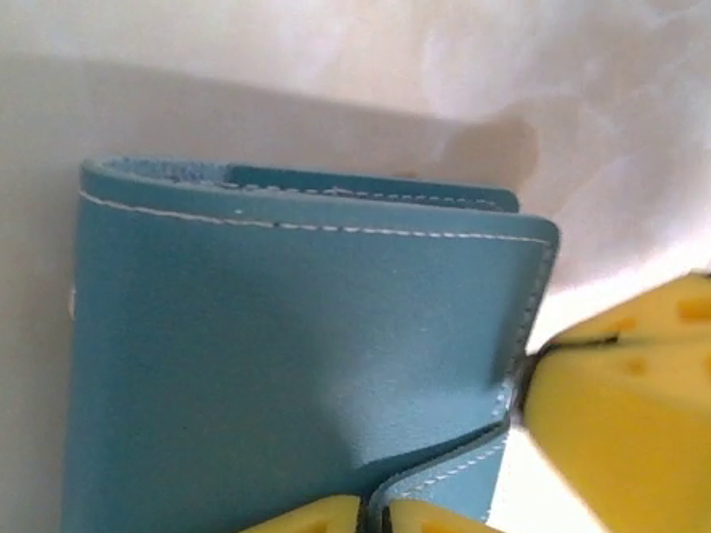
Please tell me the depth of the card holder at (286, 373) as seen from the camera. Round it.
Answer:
Around 8 centimetres.
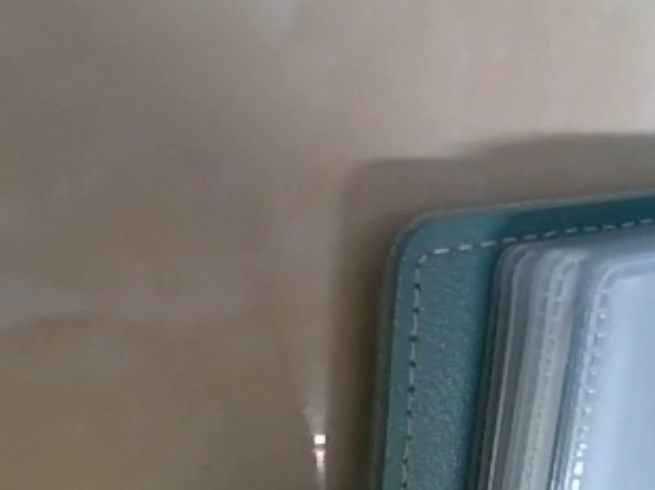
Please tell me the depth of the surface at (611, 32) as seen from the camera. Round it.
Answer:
Around 9 centimetres.
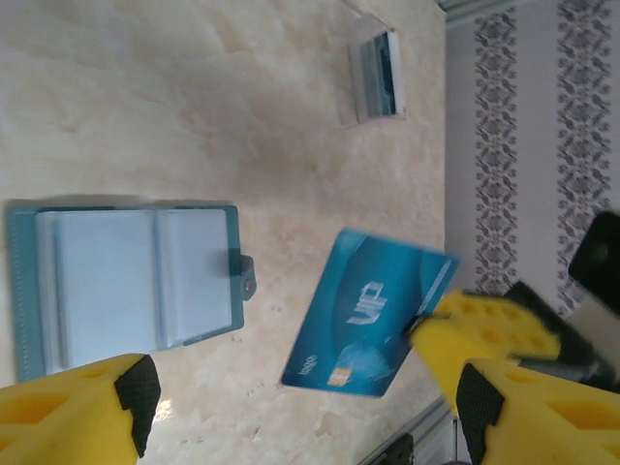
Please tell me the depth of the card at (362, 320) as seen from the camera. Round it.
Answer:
Around 16 centimetres.
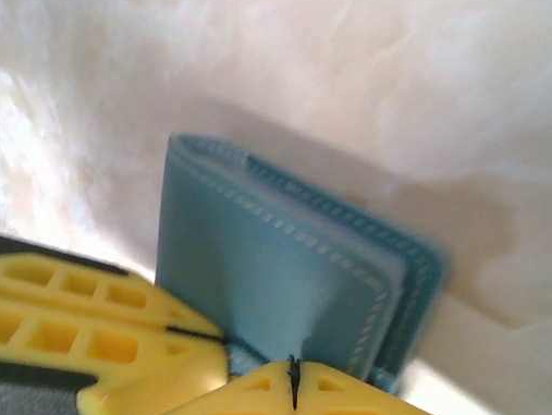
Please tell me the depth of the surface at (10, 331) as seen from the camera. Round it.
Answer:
Around 9 centimetres.
